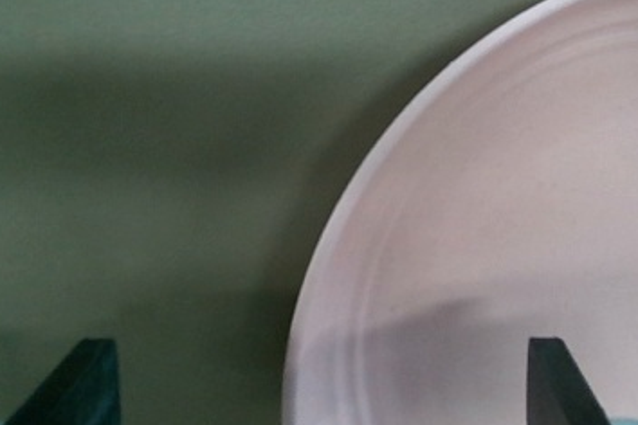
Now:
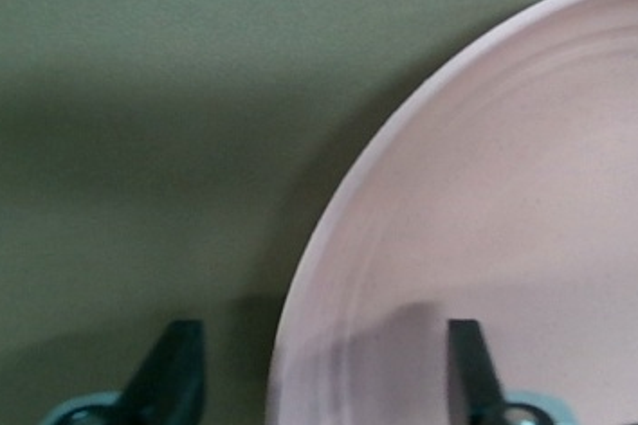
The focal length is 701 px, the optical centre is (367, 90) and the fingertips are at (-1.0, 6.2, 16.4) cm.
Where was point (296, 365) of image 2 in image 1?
[311, 350]
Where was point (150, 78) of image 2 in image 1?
[183, 51]
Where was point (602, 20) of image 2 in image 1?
[626, 11]
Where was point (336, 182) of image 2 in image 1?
[359, 159]
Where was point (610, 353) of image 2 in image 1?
[618, 344]
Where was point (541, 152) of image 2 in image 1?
[559, 138]
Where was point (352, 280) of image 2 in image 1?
[369, 260]
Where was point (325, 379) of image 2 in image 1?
[340, 365]
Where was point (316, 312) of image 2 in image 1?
[332, 294]
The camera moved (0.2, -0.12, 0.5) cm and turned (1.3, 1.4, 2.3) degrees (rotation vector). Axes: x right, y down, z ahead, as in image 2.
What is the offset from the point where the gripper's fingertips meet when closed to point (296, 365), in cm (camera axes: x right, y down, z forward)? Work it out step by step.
In image 1: (311, 350)
Lens distortion: small
With the camera's turn undone = (311, 350) rotated by (-1.3, -1.4, -2.3) degrees = (304, 371)
Shift in x = 304 - 296 = 8 px, too small to triangulate
Depth by eye ≈ 14.6 cm
Right of the camera = (x - centre x) * depth / focal length = (296 - 367) * 14.6 / 701 = -1.5 cm
Down from the camera = (y - centre y) * depth / focal length = (365 - 90) * 14.6 / 701 = 5.7 cm
Offset = (right, down, depth) - fingertips = (-1.5, 5.7, 14.6) - (-1.0, 6.2, 16.4) = (-0.5, -0.5, -1.8) cm
Between the fingers? yes
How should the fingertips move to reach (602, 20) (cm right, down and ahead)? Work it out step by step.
In image 1: (626, 11)
Lens distortion: small
With the camera's turn undone = (626, 11) rotated by (-1.3, -1.4, -2.3) degrees = (603, 18)
Shift in y = 18 - 20 = -2 px, too small to triangulate
Depth by eye ≈ 16.0 cm
Right of the camera = (x - centre x) * depth / focal length = (602 - 367) * 16.0 / 701 = 5.4 cm
Down from the camera = (y - centre y) * depth / focal length = (20 - 90) * 16.0 / 701 = -1.6 cm
Offset = (right, down, depth) - fingertips = (5.4, -1.6, 16.0) - (-1.0, 6.2, 16.4) = (6.4, -7.8, -0.4) cm
Between the fingers? no
